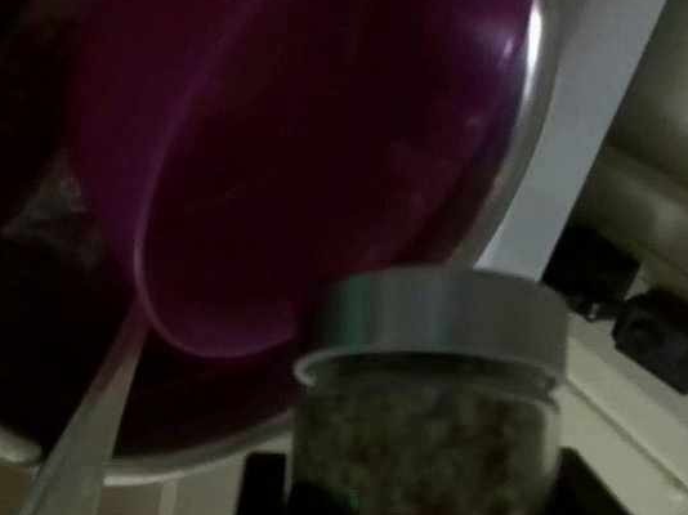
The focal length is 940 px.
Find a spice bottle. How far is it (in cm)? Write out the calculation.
Pixel: (428, 370)
Opposite edges: (295, 482), (547, 497)
Size in the image = √((547 − 295)² + (497 − 482)²) = 252 px
Actual size ≈ 3.9 cm
Depth = focal length × actual size ÷ size in the image = 940 × 3.9 ÷ 252 = 14.5 cm
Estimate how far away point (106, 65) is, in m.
0.184
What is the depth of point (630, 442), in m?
0.396
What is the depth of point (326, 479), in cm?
14.9
